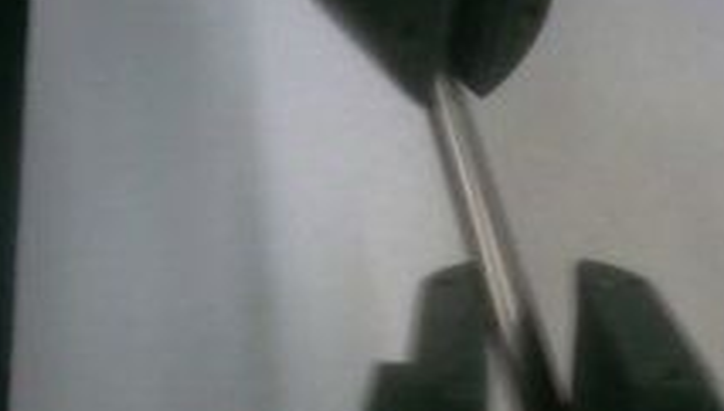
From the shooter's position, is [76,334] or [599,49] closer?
[76,334]

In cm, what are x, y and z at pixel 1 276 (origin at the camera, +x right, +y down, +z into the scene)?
(-7.0, 1.4, 15.4)

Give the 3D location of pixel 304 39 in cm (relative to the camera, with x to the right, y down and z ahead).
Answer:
(-1.3, -3.9, 18.1)

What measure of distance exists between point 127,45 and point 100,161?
2.8cm

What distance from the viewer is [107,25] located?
6.86 inches

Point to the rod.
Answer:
(477,212)

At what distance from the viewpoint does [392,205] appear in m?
0.168

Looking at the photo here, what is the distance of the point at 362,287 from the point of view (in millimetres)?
160

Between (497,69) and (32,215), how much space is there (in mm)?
104

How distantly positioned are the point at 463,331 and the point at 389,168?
0.302ft

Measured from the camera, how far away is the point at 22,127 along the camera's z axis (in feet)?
0.545

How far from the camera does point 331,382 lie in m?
0.151

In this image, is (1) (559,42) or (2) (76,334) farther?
(1) (559,42)

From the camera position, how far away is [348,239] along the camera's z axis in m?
0.163

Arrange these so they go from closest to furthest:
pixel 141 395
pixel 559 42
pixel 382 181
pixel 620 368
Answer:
pixel 620 368
pixel 141 395
pixel 382 181
pixel 559 42

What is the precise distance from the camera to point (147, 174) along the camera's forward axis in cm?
16.2

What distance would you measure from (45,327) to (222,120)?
56 mm

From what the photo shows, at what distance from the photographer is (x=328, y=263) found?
161 mm
